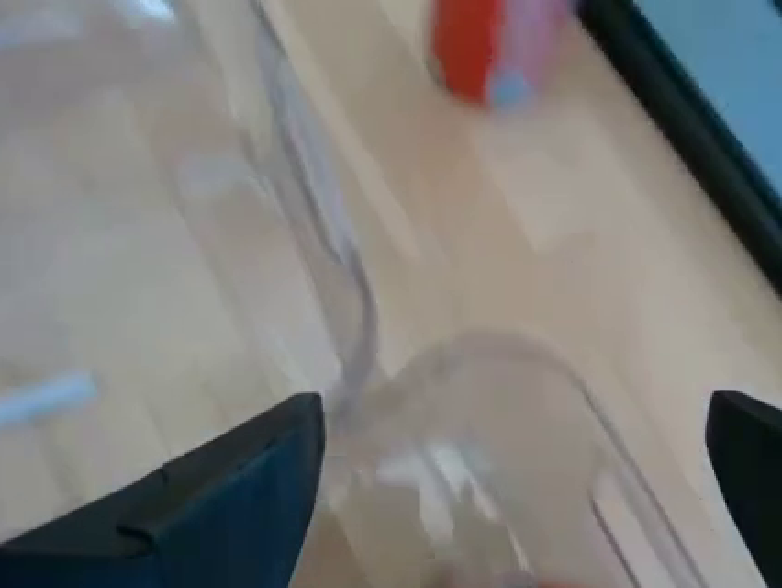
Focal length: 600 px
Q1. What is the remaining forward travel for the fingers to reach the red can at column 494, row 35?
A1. 7.6 inches

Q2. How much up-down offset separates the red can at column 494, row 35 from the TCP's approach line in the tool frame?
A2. 3.4 inches up

